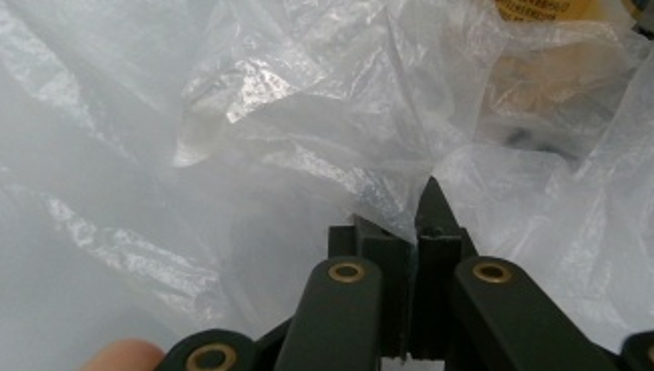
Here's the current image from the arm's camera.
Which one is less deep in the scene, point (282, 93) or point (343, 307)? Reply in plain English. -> Point (343, 307).
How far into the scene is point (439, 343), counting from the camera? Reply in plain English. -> The depth is 8.0 centimetres.
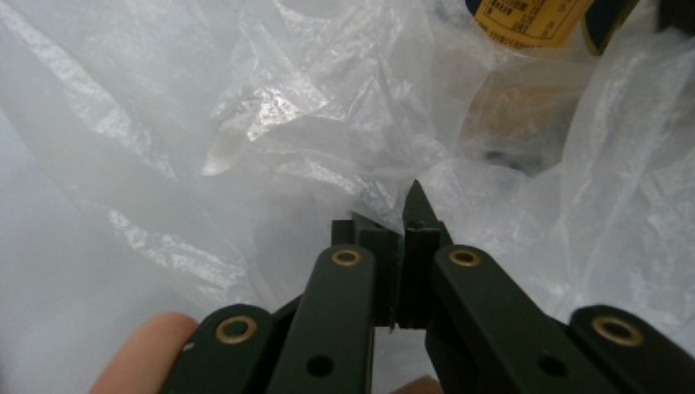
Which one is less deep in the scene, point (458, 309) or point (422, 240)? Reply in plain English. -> Point (458, 309).
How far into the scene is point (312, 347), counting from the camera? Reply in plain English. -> The depth is 5.2 centimetres.
